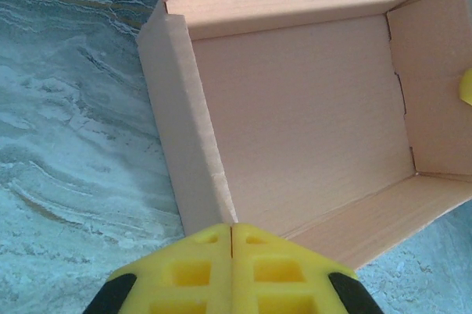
Prompt: For alignment with the box seen at (x=305, y=62), would you move the gripper left or right?
1) left 2) right
Response: 2) right

Prompt: Determine the axial distance between the fingertips and the box seen at (x=305, y=62).
1) 31.6cm 2) 16.0cm 3) 8.1cm
Response: 3) 8.1cm

